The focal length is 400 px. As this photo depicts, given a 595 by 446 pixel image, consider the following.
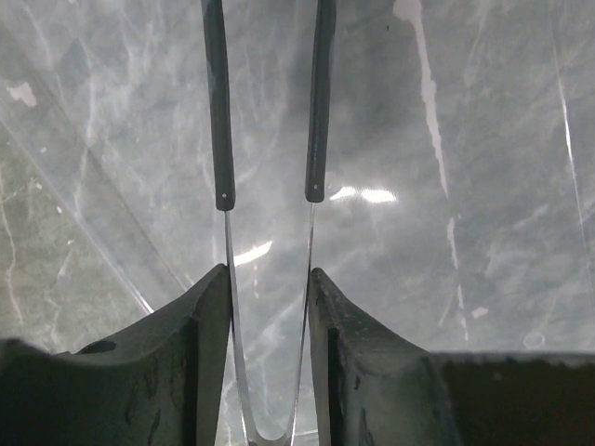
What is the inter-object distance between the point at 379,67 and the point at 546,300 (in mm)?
153

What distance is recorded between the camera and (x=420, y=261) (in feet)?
0.69

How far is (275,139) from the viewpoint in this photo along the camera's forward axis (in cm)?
18.7

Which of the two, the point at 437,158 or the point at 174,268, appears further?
the point at 174,268

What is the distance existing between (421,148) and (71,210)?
18.6 cm

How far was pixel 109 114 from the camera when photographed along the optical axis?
188 millimetres

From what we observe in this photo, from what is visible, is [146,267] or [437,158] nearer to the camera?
[437,158]

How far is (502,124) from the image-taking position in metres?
0.17

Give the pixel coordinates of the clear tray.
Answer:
(499,186)

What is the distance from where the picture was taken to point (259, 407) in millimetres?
283

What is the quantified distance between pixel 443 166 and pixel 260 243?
3.90 inches

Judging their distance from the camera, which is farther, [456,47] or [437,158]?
[437,158]

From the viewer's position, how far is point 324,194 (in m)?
0.20

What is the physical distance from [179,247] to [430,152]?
0.14 m

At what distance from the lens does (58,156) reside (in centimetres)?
20.1

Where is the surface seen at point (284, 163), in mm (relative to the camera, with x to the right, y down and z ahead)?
(-7, -28, 192)

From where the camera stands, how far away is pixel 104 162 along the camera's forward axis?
0.657 feet

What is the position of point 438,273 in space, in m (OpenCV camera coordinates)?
(0.075, 0.027, 0.214)
